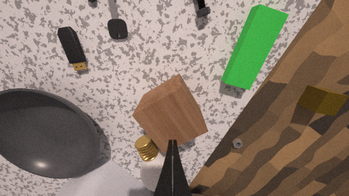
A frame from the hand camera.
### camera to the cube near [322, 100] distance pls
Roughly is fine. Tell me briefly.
About 17 cm from the camera.

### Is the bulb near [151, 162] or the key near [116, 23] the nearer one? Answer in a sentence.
The key is closest.

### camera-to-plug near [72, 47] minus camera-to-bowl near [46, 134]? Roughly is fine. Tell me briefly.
About -5 cm.

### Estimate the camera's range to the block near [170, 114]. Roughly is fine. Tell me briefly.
Maybe 14 cm.

